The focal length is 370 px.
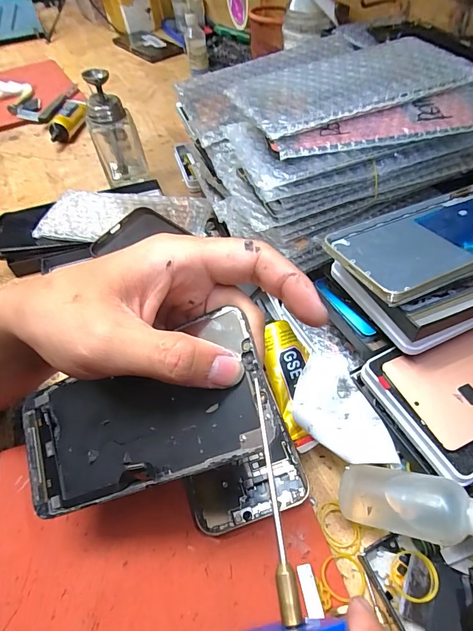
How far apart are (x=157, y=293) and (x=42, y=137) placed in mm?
570

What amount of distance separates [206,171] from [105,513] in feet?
1.076

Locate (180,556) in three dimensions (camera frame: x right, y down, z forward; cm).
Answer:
(-3.6, 15.5, 22.1)

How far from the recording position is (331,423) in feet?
0.826

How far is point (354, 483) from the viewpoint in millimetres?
215

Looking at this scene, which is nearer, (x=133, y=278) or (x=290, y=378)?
(x=133, y=278)

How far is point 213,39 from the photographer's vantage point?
762 millimetres

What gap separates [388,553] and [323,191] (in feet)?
0.826

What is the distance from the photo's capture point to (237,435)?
17.2cm

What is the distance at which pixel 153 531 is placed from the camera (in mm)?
232

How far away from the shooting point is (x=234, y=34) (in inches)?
28.98

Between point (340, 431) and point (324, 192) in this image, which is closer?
point (340, 431)

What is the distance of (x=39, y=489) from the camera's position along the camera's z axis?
0.705ft

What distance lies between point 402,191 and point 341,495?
24.6 cm

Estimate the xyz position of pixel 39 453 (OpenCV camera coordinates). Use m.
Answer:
(-0.116, 0.085, 0.222)

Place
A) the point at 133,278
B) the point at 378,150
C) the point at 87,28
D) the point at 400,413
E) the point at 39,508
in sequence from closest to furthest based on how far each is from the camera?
the point at 133,278 < the point at 39,508 < the point at 400,413 < the point at 378,150 < the point at 87,28

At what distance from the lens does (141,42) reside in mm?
848

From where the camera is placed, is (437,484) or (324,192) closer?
(437,484)

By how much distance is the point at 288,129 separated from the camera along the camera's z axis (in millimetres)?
263

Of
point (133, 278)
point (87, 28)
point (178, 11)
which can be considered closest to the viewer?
point (133, 278)

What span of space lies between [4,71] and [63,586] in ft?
3.032

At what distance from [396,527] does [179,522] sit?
0.455ft

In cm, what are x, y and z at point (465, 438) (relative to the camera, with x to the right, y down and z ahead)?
(14.3, 7.8, 21.1)
